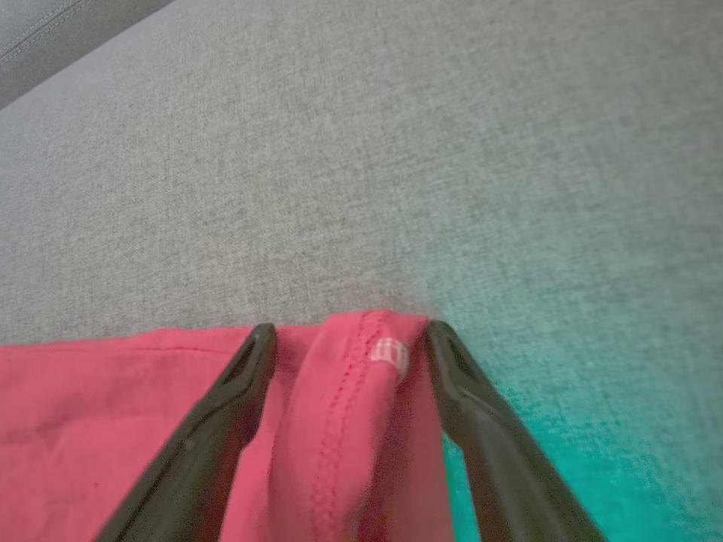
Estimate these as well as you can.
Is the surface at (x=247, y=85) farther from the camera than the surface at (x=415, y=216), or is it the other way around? surface at (x=247, y=85)
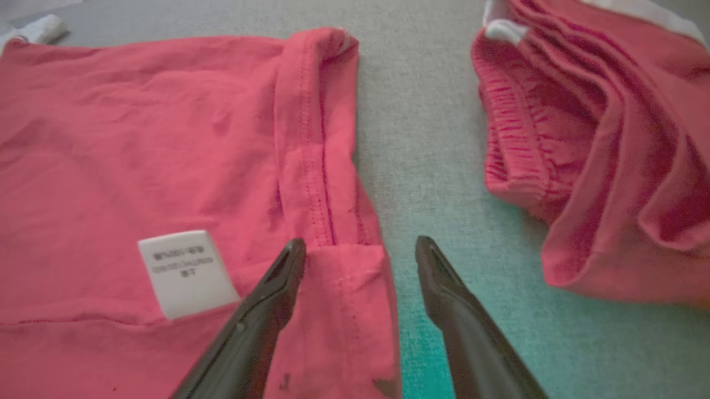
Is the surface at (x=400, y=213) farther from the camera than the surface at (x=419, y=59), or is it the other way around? surface at (x=419, y=59)
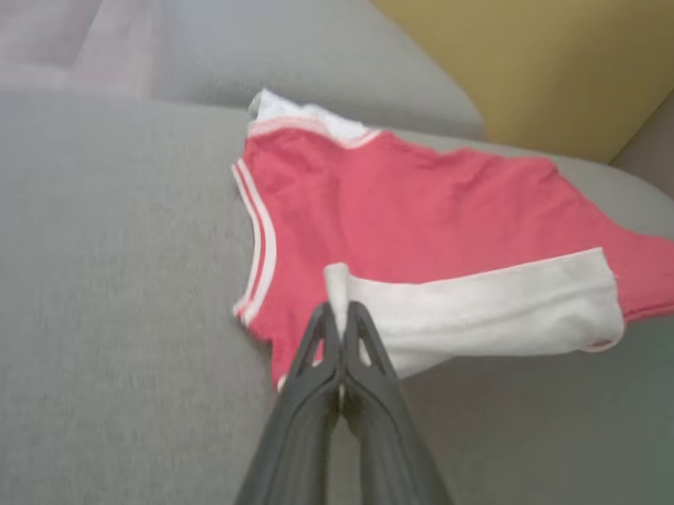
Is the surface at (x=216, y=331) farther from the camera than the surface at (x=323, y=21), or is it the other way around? surface at (x=323, y=21)
